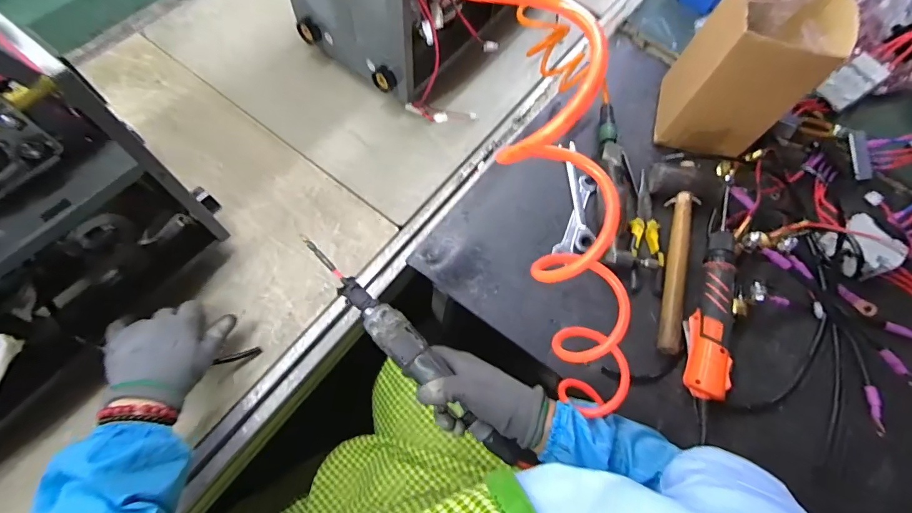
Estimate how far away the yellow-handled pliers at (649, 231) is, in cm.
61.9
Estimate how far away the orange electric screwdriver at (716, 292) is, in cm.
57.0
